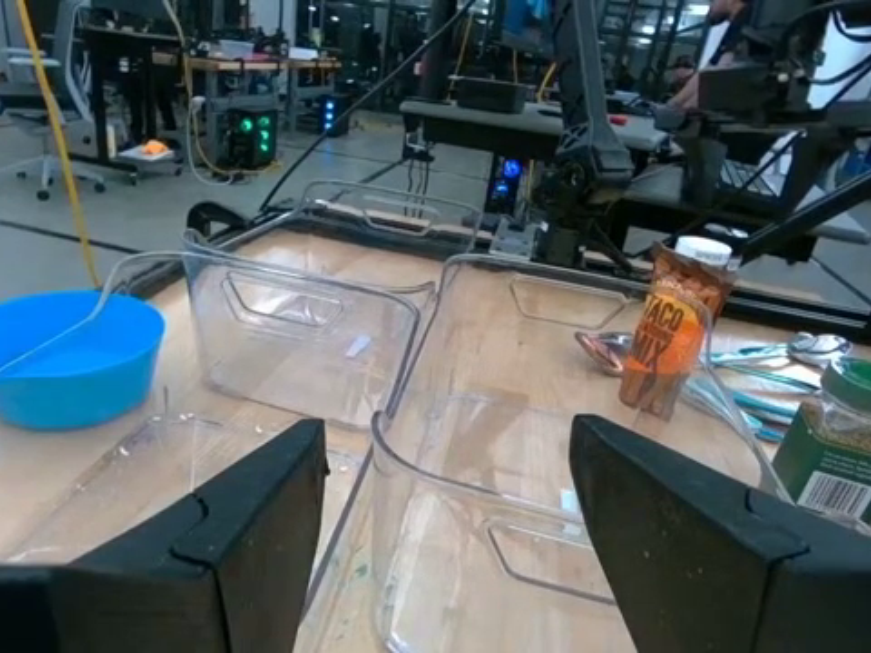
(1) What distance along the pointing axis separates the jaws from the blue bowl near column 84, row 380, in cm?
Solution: 21.1 centimeters
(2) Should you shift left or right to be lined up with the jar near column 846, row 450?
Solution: right
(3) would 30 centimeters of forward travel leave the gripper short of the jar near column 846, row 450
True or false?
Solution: false
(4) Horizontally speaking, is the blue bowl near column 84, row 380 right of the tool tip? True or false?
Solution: false
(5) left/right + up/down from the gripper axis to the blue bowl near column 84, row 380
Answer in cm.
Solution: left by 18.8 centimeters, down by 8.6 centimeters
